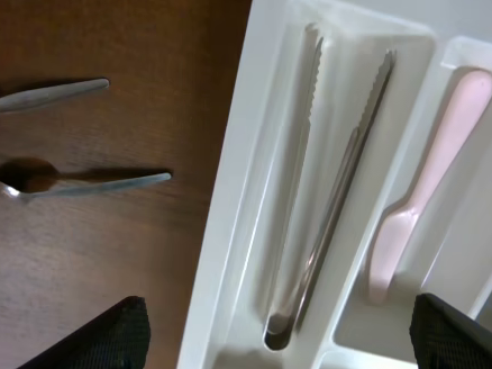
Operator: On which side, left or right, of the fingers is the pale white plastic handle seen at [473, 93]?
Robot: Should be right.
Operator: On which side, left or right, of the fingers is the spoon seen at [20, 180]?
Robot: Should be left.
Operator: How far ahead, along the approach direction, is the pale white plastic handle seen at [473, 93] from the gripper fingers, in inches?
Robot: That'd be 6.0 in.
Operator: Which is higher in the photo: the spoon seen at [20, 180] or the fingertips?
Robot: The spoon seen at [20, 180] is higher in the photo.
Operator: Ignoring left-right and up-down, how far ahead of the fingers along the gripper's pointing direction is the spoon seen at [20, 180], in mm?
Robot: 169 mm more.
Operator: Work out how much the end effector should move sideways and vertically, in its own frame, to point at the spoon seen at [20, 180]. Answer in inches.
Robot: Go 7.6 in left and 1.6 in down.
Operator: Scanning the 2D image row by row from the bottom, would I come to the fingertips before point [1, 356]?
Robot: No.
